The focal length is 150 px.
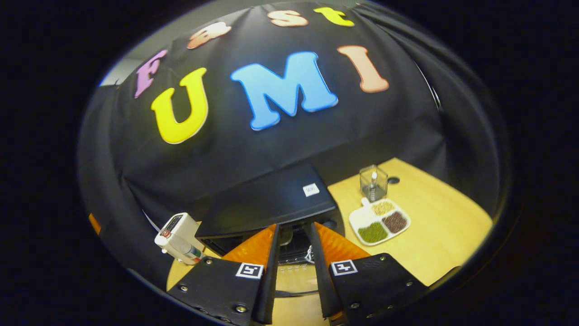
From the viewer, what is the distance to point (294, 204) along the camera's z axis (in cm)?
29.3

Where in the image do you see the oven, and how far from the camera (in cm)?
(267,203), 32.3 cm

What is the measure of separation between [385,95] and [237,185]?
76.4 cm

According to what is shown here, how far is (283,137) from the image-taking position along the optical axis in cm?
49.5

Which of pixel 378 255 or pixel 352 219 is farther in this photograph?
pixel 352 219

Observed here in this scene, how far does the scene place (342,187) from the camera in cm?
59.2

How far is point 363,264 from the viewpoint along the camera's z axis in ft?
0.190

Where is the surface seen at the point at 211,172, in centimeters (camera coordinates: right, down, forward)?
(-30.8, 2.7, 50.5)

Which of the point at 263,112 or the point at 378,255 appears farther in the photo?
the point at 263,112

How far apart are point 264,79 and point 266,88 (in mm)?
40

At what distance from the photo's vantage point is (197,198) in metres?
0.523

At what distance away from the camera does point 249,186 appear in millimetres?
440

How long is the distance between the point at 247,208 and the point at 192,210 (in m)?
0.429

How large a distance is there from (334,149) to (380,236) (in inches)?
15.03

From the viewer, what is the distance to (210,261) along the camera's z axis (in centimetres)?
6.0

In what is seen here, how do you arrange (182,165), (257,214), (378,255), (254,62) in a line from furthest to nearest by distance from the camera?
(182,165)
(254,62)
(257,214)
(378,255)

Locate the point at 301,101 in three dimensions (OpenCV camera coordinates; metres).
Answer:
(0.041, -0.254, 0.454)

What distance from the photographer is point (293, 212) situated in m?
0.269
